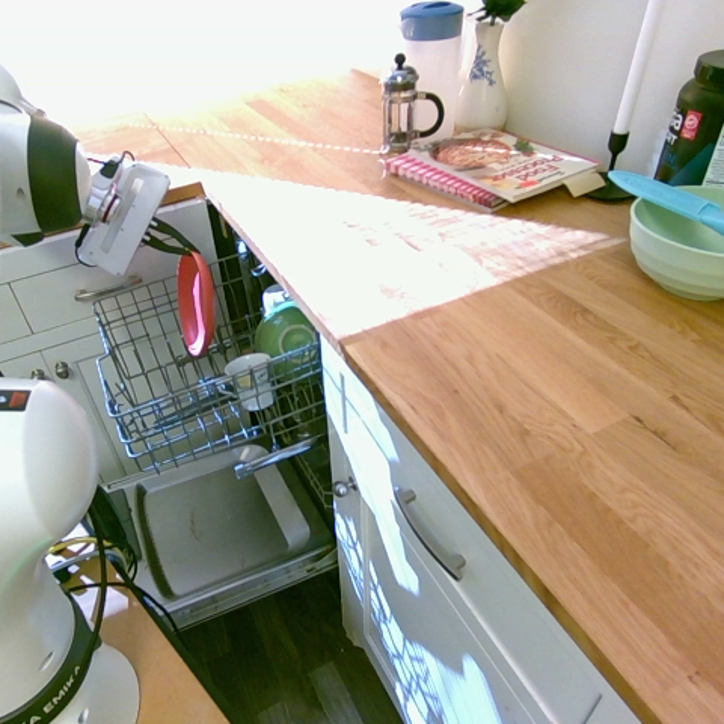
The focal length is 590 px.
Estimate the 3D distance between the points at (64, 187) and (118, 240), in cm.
13.0
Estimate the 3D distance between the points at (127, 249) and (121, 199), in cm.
8.4
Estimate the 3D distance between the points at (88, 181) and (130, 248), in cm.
12.4
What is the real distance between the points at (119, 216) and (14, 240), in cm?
19.0
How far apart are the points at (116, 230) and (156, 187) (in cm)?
9.9
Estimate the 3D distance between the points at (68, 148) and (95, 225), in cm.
14.1
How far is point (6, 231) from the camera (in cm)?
83.4
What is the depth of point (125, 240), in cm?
101.9
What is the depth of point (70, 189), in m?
0.963
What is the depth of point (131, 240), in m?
1.020
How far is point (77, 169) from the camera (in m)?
0.973
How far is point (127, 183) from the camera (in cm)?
100.3
